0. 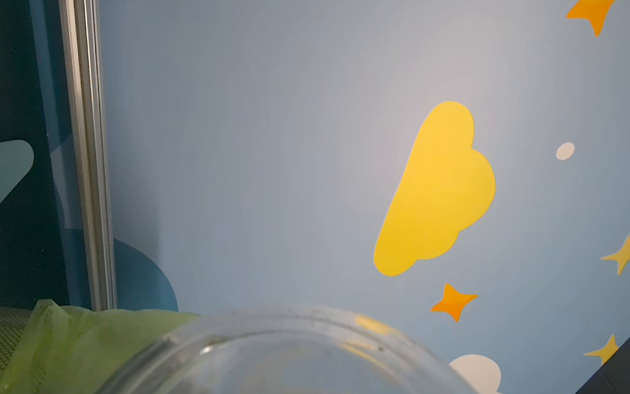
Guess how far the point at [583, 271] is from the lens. 60.2 centimeters
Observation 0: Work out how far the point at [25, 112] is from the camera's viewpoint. 43.3 centimeters
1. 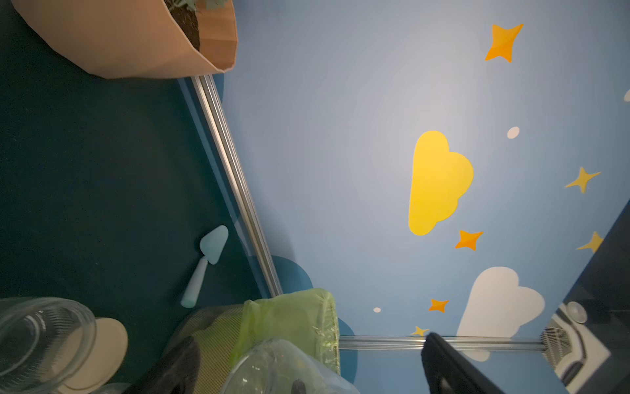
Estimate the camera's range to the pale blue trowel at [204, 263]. 48.4 centimeters
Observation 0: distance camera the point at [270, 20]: 43.5 centimeters
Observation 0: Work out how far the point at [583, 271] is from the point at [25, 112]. 78.4 centimeters
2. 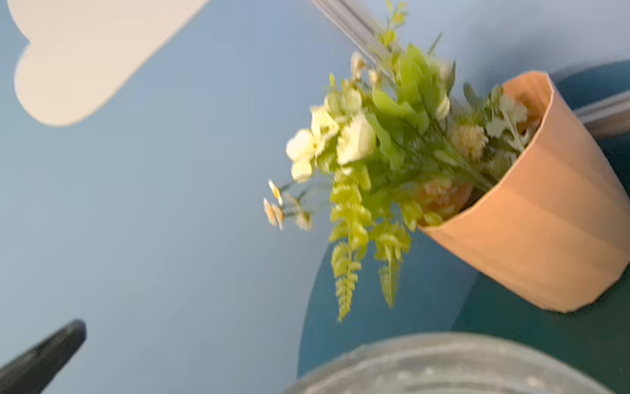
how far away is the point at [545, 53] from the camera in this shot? 54.4 centimeters
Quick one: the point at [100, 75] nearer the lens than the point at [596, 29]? No
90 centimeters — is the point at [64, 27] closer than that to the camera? Yes
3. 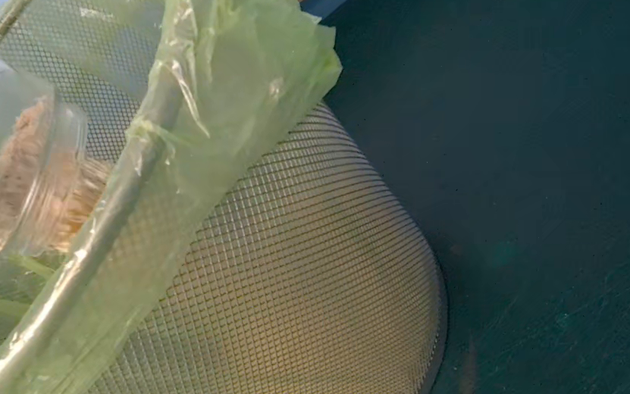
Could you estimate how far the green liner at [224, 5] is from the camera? 15.9 centimeters
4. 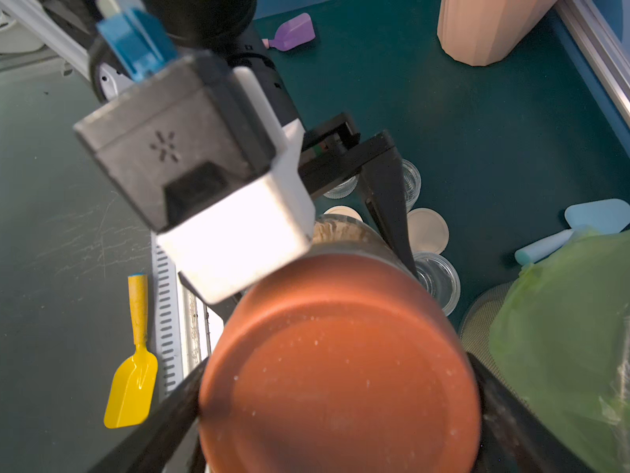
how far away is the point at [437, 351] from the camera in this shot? 6.9 centimeters
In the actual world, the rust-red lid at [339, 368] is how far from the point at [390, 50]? 63.2 centimeters
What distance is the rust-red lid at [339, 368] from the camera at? 7.3 centimeters
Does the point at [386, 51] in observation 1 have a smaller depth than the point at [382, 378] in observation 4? No
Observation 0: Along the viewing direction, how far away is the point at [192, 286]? 61.2 centimeters
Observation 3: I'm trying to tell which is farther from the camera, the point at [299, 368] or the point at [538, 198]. The point at [538, 198]
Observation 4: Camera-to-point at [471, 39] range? 43.9 centimeters
